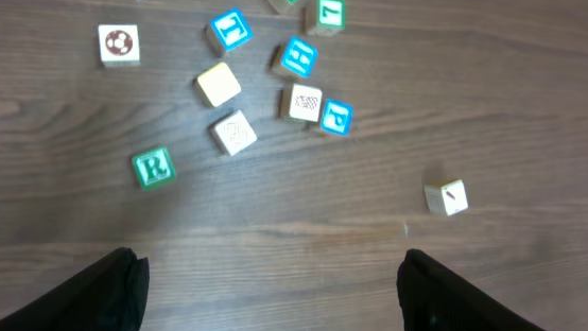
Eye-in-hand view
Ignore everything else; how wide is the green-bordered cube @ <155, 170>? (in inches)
Maybe 1.2 inches.
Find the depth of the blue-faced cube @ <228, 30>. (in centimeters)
30.6 centimeters or so.
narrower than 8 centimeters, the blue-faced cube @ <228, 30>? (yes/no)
yes
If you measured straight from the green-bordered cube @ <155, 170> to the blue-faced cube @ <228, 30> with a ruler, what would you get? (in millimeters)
They're about 138 millimeters apart.
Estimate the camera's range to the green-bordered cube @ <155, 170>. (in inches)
The camera is 11.6 inches from the green-bordered cube @ <155, 170>.
